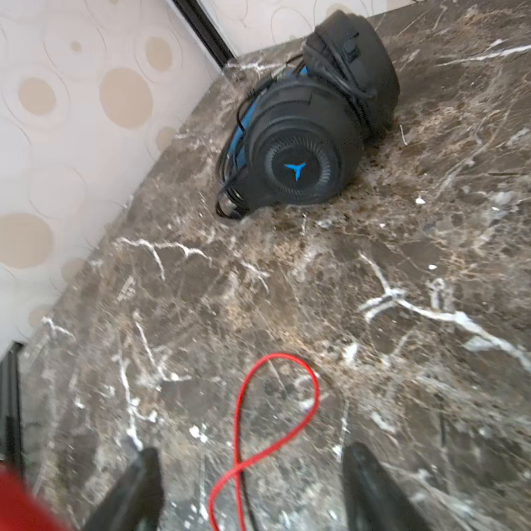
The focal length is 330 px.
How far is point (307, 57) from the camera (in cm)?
27.4
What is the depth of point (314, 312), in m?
0.265
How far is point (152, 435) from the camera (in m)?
0.311
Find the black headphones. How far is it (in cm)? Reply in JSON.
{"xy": [310, 114], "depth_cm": 25.1}
